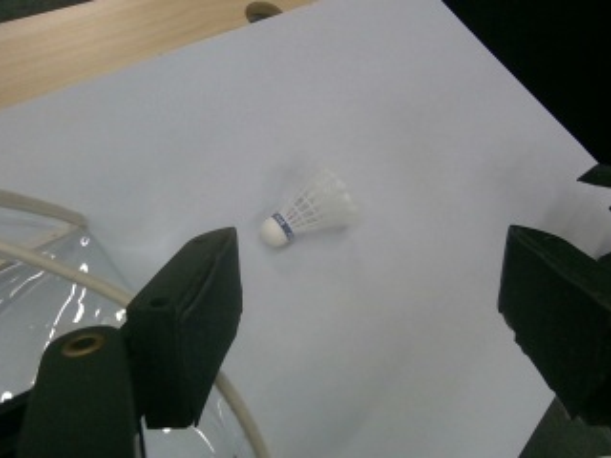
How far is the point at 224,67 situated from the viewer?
0.42 m

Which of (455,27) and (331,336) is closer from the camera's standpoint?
(331,336)

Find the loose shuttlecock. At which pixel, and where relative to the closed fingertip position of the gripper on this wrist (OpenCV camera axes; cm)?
(308,210), offset (-1.4, -2.3, 23.4)

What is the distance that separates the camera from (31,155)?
33.8cm

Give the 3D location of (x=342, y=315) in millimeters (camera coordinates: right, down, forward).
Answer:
(33, 75, 359)

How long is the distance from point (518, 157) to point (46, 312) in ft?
1.66

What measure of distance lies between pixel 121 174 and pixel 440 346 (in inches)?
12.45

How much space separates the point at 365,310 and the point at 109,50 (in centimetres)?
35.2

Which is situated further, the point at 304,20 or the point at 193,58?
the point at 304,20

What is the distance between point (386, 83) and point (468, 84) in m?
0.12

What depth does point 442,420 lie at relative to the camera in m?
0.35

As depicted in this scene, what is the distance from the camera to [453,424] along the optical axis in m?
0.35

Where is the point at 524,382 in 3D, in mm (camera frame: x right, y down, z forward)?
(209, 147, 382)

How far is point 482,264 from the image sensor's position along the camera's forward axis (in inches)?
16.54

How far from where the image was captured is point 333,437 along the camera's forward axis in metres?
0.32

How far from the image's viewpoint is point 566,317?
7.2 cm

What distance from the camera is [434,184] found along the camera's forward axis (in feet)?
1.45

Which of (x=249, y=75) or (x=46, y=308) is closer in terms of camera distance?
(x=46, y=308)
